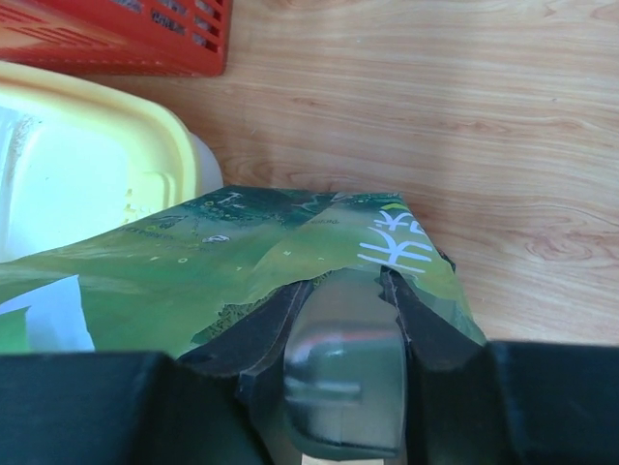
* **depth at the point at (503, 285):** 31.5 cm.
* **depth at the point at (505, 336):** 31.6 cm.
* **depth at the point at (362, 133):** 35.5 cm.
* **depth at the point at (398, 29):** 33.9 cm.
* **depth at the point at (285, 374):** 8.6 cm.
* **depth at the point at (240, 323):** 9.8 cm.
* **estimated 3D distance, the point at (285, 374) to the point at (505, 336):** 28.4 cm.
* **the point at (269, 42) depth (from camera):** 38.6 cm.
